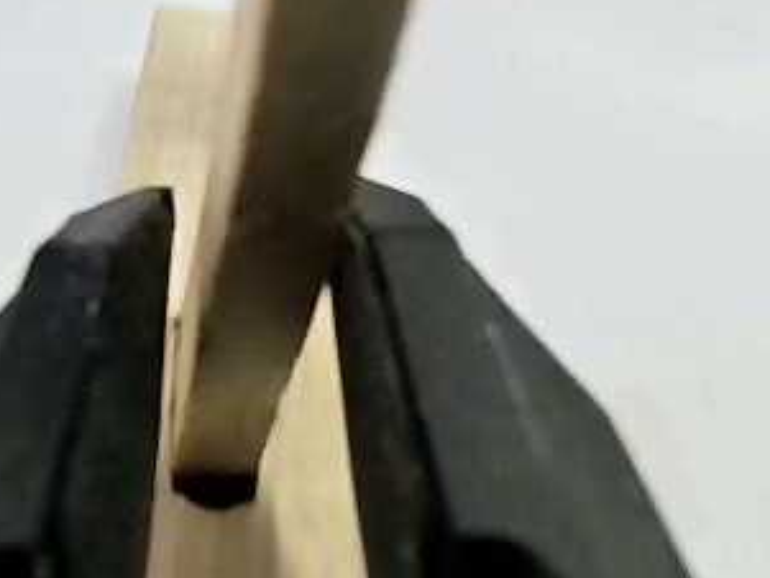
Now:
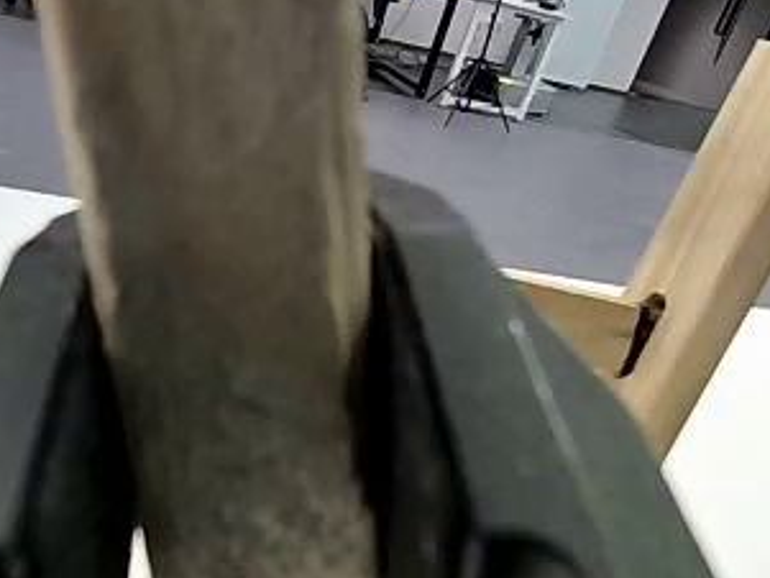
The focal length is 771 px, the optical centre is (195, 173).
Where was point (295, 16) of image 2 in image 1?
moved
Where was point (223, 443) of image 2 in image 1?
moved
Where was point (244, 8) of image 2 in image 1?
moved
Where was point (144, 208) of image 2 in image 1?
moved
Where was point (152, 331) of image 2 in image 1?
moved
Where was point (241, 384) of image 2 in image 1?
moved
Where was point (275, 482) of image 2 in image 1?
moved
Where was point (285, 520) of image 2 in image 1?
moved
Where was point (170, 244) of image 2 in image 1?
moved
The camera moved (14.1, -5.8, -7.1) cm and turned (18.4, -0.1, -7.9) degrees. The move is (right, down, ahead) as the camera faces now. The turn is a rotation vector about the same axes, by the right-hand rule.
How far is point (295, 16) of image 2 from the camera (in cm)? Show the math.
Match in image 1: it moved, so can't triangulate
Estimated depth ~ 6.0 cm
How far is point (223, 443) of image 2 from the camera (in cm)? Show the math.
Match in image 1: it moved, so can't triangulate
Estimated depth ~ 6.8 cm
